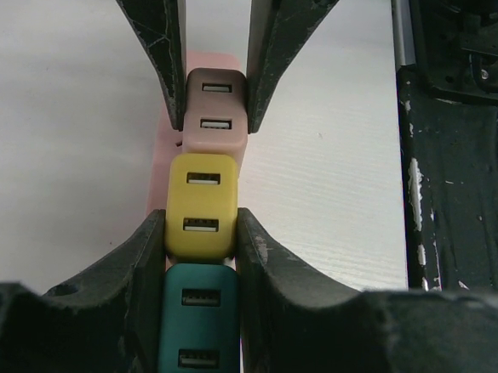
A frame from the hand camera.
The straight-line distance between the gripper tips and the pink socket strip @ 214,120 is 39 millimeters.
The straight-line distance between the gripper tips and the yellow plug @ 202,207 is 20 millimeters.
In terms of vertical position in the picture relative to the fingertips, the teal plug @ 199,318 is further down.
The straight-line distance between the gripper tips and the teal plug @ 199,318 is 45 millimeters.
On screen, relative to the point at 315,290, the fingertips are higher.
